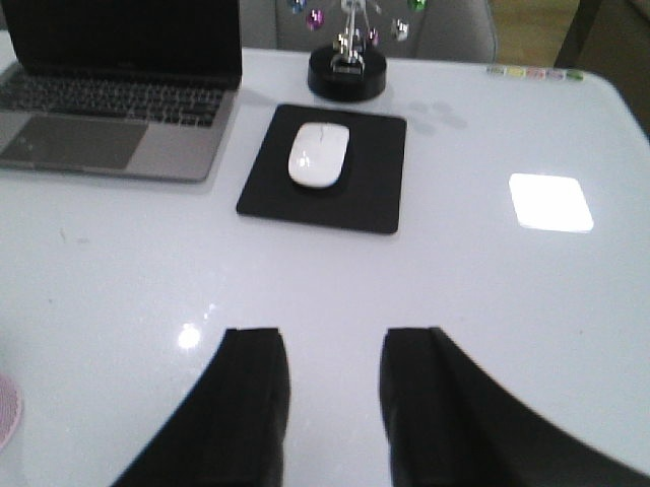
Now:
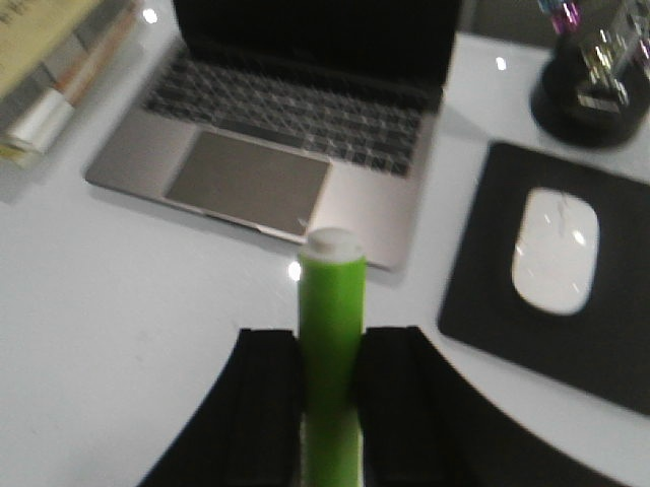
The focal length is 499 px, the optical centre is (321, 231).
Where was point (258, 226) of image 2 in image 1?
[82, 167]
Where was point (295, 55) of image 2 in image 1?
[118, 64]
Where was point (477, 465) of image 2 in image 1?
on the gripper
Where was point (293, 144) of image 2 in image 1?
[115, 117]
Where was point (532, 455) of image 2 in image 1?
on the gripper
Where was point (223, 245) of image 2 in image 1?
[52, 186]
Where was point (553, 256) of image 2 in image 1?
[316, 154]
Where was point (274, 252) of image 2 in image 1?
[97, 186]
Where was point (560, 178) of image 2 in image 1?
[328, 120]
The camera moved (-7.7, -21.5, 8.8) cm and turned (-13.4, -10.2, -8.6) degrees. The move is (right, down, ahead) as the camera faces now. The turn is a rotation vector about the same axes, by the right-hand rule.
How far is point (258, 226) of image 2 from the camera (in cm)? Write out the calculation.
Same point in image 1: (82, 167)
Lens distortion: small
With the camera's turn undone = (82, 167) rotated by (13.4, 10.2, 8.6) degrees = (193, 22)
Disparity in y = 22 - 226 = -204 px
Pixels from centre = 22 - 231 = -209 px
Depth = (focal length × move down - pixels from centre × move ahead) / disparity = (499 × (-21.5) - (-209) × 8.8) / (-204) = (-10728.5 - (-1839.2)) / (-204) = -8889.3 / (-204) = 43.6 cm
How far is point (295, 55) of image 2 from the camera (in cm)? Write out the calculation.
Same point in image 1: (118, 64)
Lens distortion: small
With the camera's turn undone = (118, 64) rotated by (13.4, 10.2, 8.6) degrees = (235, -91)
Disparity in y = -91 - 55 = -146 px
Pixels from centre = -91 - 231 = -322 px
Depth = (focal length × move down - pixels from centre × move ahead) / disparity = (499 × (-21.5) - (-322) × 8.8) / (-146) = (-10728.5 - (-2833.6)) / (-146) = -7894.9 / (-146) = 54.1 cm
